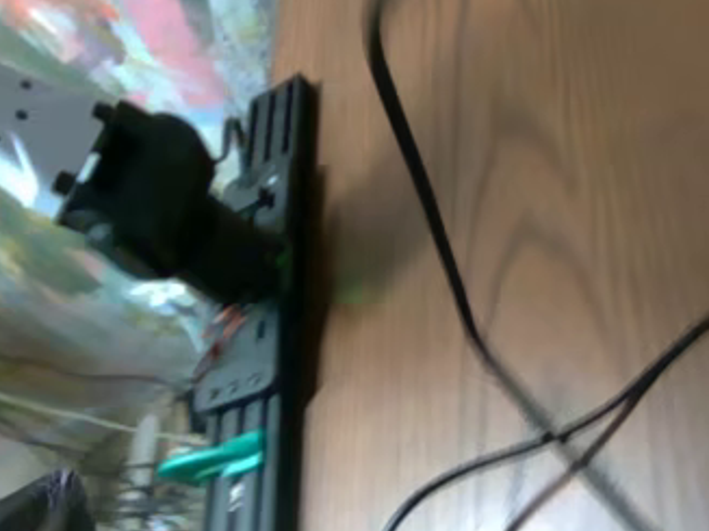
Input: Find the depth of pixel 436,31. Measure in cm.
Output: Around 56.4 cm.
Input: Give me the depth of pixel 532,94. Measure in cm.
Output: I'd estimate 46.4 cm.
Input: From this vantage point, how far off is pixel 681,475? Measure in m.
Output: Its depth is about 0.295 m.
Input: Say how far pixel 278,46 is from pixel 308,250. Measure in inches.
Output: Looks like 11.0 in.
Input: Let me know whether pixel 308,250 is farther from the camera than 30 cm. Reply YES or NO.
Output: YES
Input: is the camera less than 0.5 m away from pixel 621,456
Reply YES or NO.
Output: YES
